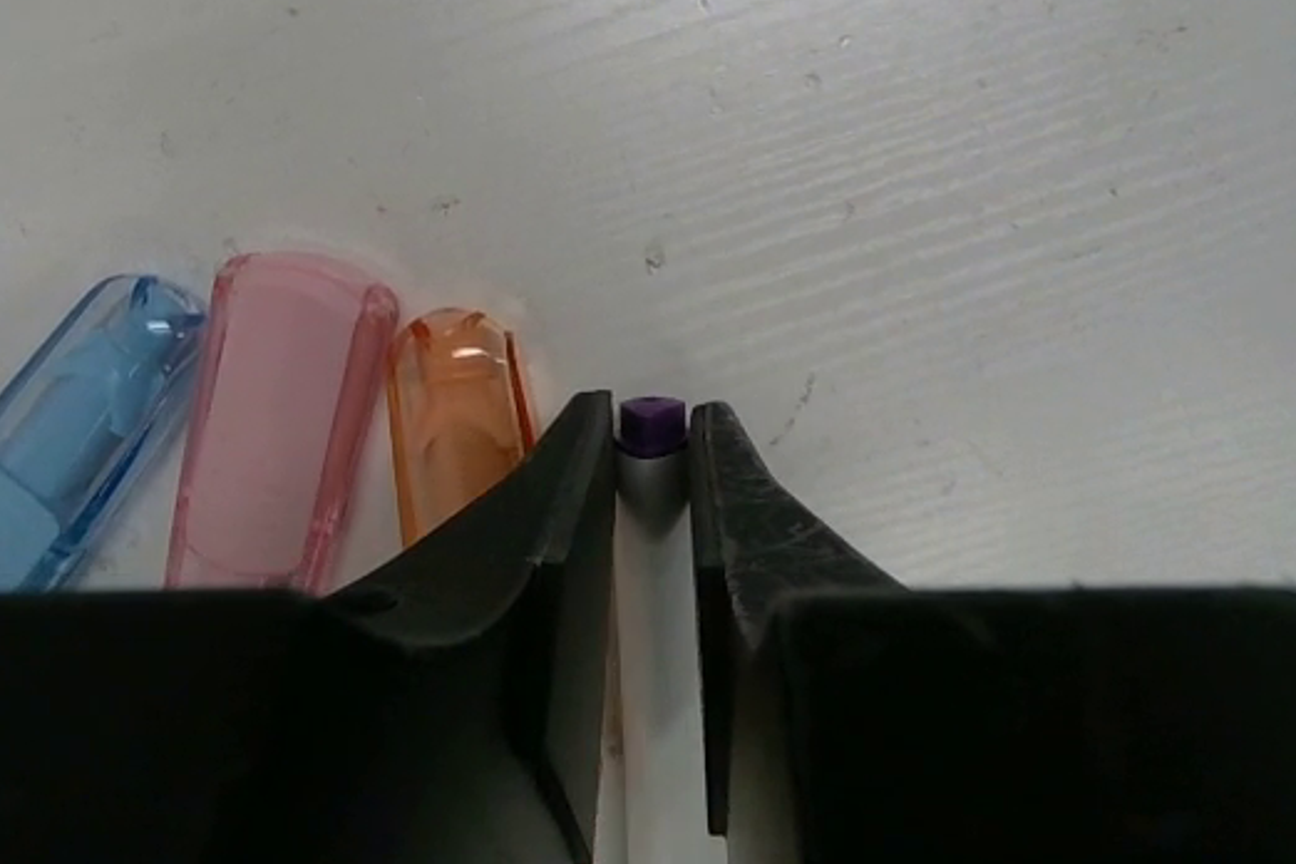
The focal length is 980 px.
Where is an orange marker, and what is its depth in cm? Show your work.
Pixel: (463, 420)
Edge pixels: (390, 430), (531, 416)
Size in the image = sqrt((531 - 390)^2 + (430 - 416)^2) = 142 px
True size: about 2.2 cm
Depth = focal length * true size / size in the image = 980 * 2.2 / 142 = 15.2 cm
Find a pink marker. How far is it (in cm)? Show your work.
Pixel: (301, 324)
Edge pixels: (191, 410), (362, 442)
Size in the image = sqrt((362 - 191)^2 + (442 - 410)^2) = 174 px
True size: about 2.7 cm
Depth = focal length * true size / size in the image = 980 * 2.7 / 174 = 15.2 cm
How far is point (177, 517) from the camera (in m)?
0.153
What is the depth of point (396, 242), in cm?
15.7
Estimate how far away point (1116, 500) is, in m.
0.165
